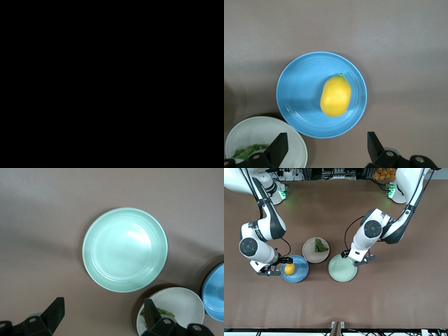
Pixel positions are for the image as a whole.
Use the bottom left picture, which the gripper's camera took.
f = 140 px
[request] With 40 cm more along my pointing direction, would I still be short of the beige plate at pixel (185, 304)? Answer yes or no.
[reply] no
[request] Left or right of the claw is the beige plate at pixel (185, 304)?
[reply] right
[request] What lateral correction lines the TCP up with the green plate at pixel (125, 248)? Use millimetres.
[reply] 40 right
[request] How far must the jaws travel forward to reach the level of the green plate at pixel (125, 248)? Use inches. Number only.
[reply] 6.7
